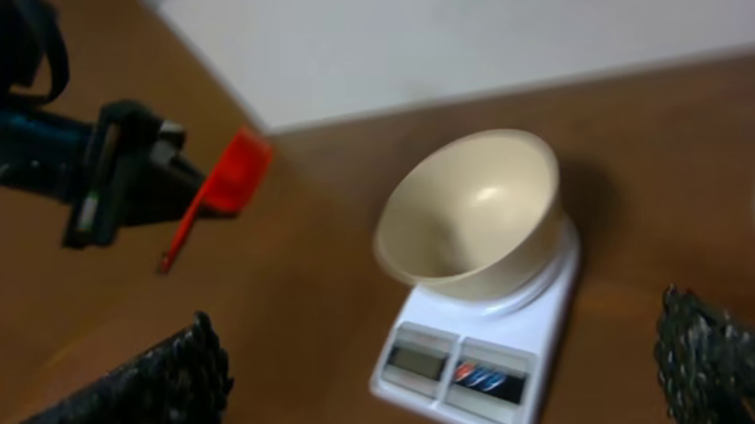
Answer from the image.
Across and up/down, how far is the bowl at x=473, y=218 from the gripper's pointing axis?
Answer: It's 4.3cm to the right and 14.1cm down.
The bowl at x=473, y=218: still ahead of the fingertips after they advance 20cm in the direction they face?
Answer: yep
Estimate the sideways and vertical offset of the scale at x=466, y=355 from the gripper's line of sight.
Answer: Roughly 3.1cm to the right and 20.9cm down.
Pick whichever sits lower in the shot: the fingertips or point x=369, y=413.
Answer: In the shot, point x=369, y=413 appears lower than the fingertips.
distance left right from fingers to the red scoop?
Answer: 14.2cm to the left or so.
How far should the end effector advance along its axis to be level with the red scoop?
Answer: 21.9cm from the fingertips.
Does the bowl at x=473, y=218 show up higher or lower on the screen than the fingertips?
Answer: In the image, the bowl at x=473, y=218 appears higher than the fingertips.
